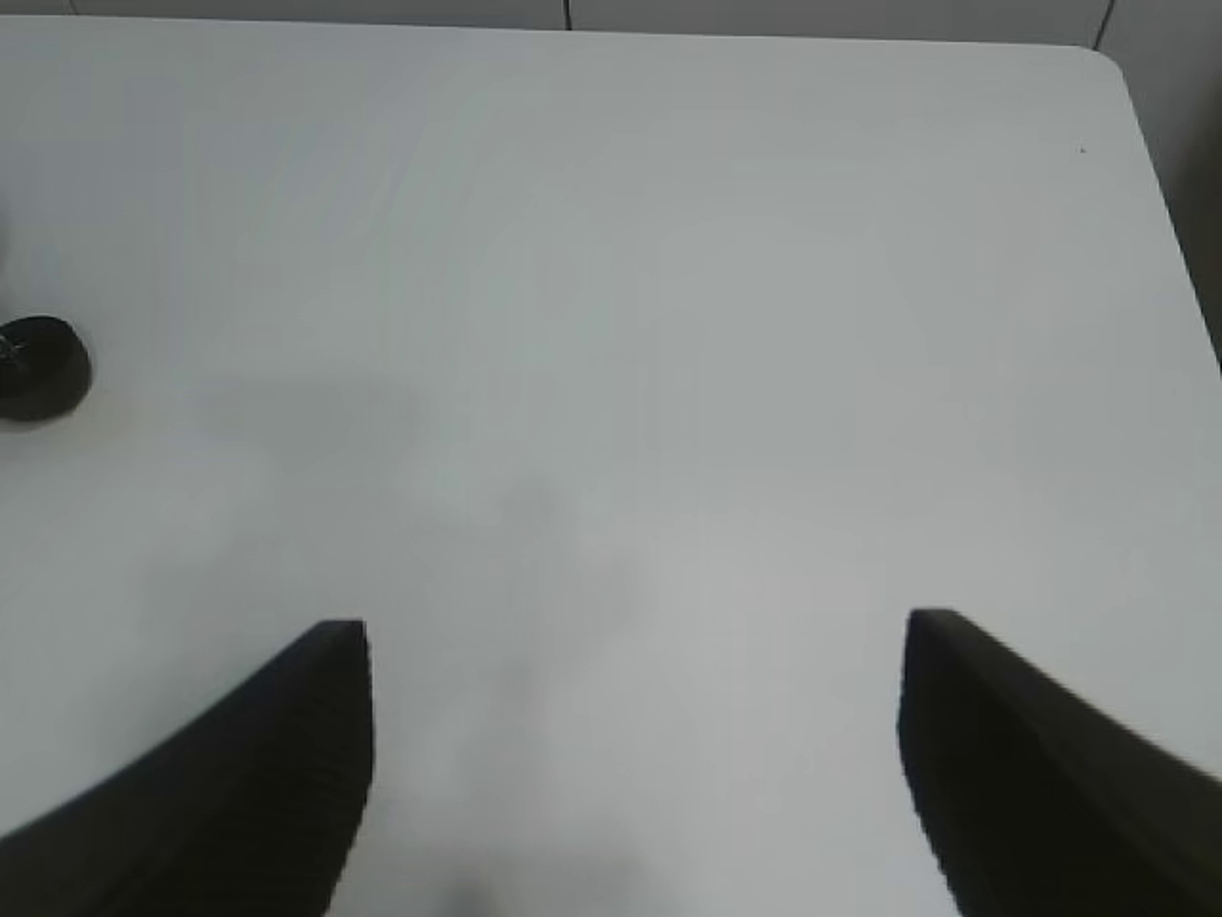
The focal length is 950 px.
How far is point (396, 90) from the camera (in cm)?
56.0
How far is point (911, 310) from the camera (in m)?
0.473
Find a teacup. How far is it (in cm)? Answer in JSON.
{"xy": [39, 369], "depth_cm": 41.7}
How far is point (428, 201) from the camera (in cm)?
50.7
